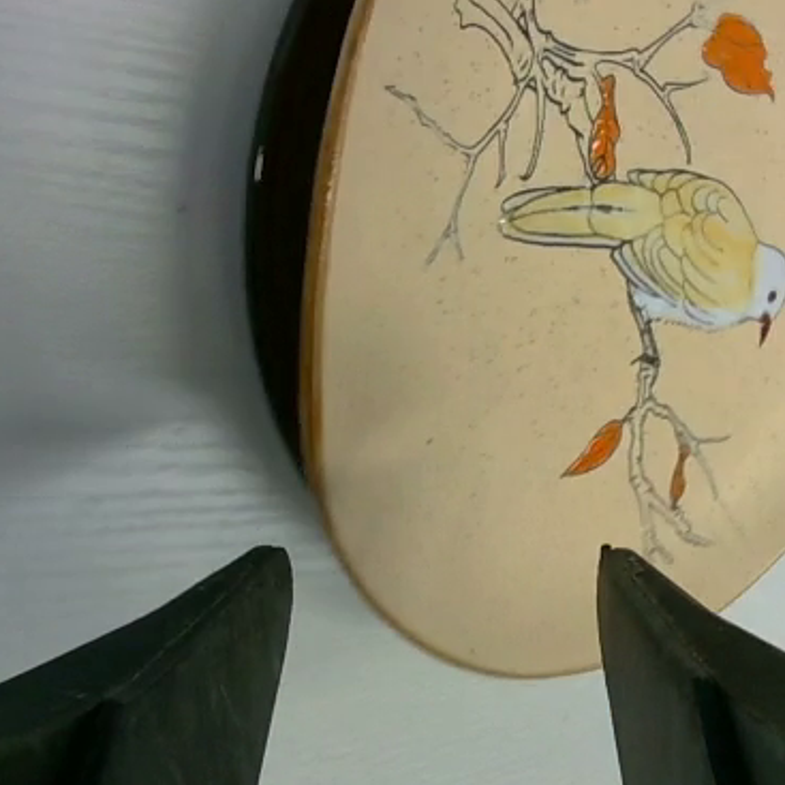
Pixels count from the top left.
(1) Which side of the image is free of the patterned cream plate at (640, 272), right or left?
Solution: Left
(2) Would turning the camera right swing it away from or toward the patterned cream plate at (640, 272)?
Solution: Toward
